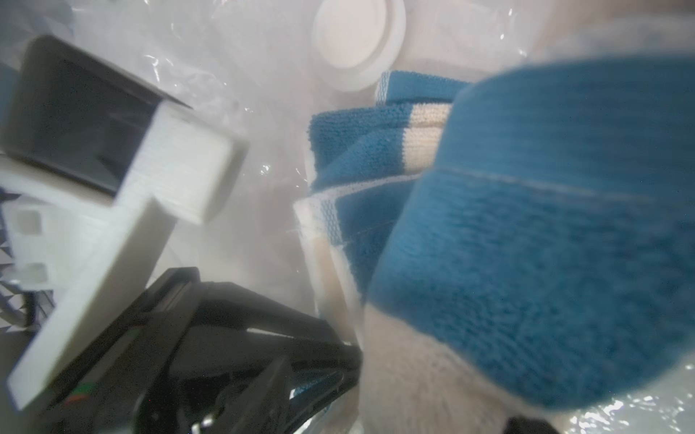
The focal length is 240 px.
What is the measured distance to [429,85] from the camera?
0.347ft

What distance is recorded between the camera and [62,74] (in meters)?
0.063

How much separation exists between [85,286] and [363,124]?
110 millimetres

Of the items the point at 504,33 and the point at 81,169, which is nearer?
the point at 81,169

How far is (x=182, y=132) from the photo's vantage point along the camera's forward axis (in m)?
0.069

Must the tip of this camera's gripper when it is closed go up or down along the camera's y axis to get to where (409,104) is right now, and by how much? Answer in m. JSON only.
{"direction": "up", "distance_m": 0.096}

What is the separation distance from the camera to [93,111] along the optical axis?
6.5 centimetres

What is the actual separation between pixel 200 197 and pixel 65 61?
0.045 metres

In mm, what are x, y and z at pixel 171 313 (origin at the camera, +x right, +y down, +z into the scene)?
(-66, 33, 91)

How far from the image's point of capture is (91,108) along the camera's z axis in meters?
0.065

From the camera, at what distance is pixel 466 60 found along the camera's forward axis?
4.10 inches

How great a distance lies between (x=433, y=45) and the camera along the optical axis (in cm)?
11.1

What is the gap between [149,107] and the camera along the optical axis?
0.227 ft

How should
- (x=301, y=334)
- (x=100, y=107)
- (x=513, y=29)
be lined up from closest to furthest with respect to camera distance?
(x=100, y=107) → (x=513, y=29) → (x=301, y=334)

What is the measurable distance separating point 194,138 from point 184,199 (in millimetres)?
16

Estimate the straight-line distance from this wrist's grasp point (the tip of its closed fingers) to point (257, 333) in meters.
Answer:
0.044

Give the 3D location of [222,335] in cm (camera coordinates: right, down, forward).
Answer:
(-4.8, 4.2, 9.4)

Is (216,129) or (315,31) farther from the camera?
(315,31)

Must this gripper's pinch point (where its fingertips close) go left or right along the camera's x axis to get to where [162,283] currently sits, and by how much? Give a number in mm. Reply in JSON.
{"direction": "left", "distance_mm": 85}

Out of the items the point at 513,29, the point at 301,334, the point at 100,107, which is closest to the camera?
the point at 100,107

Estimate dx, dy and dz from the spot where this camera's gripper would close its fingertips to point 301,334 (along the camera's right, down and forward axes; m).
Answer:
(-0.028, 0.004, 0.029)

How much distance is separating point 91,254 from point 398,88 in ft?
0.397

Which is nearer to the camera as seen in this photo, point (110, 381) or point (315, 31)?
point (110, 381)

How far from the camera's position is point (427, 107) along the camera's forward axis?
10.2cm

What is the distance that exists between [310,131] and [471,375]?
0.386 ft

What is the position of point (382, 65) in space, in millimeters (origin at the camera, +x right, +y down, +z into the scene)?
(17, -72, 123)
